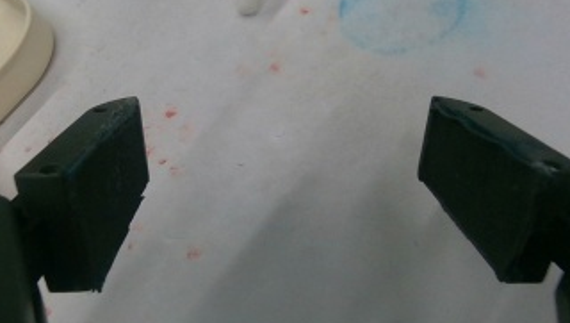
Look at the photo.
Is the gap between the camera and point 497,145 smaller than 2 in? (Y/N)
N
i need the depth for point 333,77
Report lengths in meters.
0.142
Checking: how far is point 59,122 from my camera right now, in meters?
0.168
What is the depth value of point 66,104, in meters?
0.172
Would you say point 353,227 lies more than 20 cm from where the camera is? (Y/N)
N
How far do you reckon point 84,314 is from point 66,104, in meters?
0.096
